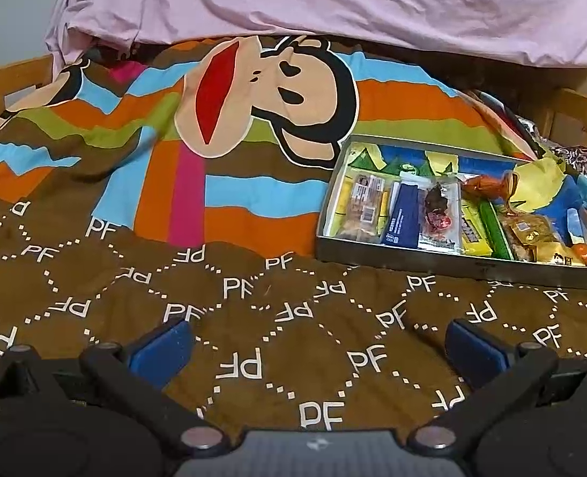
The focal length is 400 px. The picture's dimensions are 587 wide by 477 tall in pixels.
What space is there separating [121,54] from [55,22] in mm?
191

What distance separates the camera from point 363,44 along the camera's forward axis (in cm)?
70.3

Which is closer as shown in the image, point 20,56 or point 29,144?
point 29,144

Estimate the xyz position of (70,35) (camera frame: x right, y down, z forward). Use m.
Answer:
(-0.462, -0.404, 0.639)

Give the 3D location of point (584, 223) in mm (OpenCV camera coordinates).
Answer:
(380, -17, 421)

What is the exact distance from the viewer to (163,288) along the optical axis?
33.2 centimetres

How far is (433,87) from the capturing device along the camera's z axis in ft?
2.132

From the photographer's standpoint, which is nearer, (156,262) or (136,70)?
(156,262)

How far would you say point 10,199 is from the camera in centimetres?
33.0

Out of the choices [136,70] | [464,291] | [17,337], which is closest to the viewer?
[17,337]

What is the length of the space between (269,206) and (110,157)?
21.2 cm

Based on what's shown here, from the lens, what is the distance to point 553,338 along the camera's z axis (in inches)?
11.46

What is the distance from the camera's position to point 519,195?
51.4cm

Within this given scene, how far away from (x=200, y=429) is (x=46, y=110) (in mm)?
645

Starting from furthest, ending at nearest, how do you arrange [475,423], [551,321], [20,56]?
[20,56] > [551,321] > [475,423]

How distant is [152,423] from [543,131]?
0.937m

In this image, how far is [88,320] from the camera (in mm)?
270

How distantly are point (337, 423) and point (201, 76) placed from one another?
545 millimetres

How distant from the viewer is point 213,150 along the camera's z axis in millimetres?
523

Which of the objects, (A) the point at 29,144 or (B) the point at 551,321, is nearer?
(B) the point at 551,321

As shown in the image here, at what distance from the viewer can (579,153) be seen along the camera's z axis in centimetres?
53.3

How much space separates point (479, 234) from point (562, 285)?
118 millimetres

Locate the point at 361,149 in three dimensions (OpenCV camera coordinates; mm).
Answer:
(103, -135, 591)
